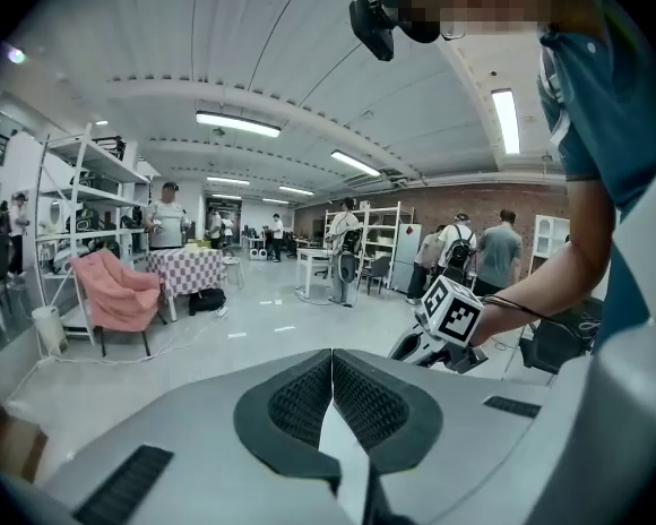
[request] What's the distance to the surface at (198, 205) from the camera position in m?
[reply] 5.57 m
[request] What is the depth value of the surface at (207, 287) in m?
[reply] 2.13 m
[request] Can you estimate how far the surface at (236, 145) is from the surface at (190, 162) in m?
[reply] 1.98 m
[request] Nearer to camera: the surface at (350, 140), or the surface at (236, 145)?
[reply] The surface at (350, 140)
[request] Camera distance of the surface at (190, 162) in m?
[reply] 3.88 m
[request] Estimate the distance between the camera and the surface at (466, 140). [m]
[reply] 2.11 m
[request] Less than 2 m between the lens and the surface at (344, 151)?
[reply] No
